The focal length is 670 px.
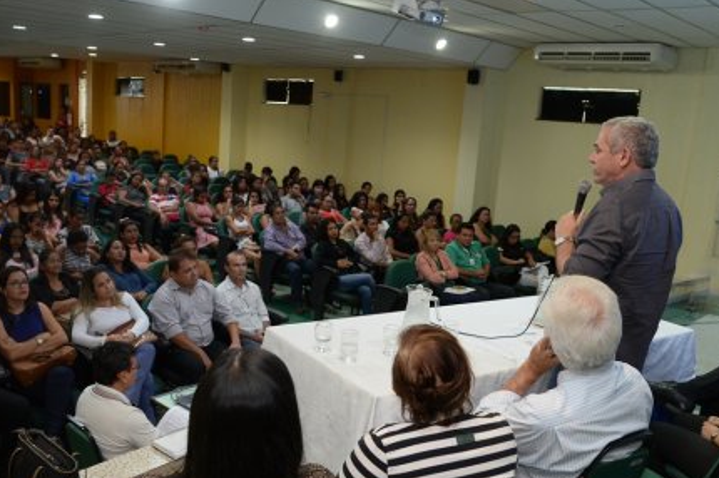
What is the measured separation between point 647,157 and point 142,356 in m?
3.04

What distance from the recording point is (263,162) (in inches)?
576

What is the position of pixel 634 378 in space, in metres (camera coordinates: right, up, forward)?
(0.85, -0.43, 2.05)

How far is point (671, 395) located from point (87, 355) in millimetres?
3139

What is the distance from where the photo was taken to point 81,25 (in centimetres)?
855

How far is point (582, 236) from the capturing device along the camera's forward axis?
2379mm

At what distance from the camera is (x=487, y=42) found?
9252 mm

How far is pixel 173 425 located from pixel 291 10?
17.3 ft

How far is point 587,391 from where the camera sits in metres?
1.92

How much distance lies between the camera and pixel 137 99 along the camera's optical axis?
18.0m

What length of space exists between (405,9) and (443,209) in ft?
19.8

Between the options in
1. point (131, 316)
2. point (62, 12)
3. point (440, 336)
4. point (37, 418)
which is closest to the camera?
point (440, 336)

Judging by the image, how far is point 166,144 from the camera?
679 inches

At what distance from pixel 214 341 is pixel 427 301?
2.16 meters

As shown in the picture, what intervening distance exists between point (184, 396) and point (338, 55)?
308 inches

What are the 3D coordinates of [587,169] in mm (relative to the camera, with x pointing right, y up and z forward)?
(3210, 970, 9513)

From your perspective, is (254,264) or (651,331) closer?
(651,331)

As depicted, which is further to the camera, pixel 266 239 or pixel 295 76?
pixel 295 76

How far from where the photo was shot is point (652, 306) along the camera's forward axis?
237cm

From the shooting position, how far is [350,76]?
12.8 meters

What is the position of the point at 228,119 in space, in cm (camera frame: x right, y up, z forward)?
(-287, 260, 1471)

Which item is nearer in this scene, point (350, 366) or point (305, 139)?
point (350, 366)

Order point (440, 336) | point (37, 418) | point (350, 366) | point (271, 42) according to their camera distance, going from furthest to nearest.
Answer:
point (271, 42)
point (37, 418)
point (350, 366)
point (440, 336)
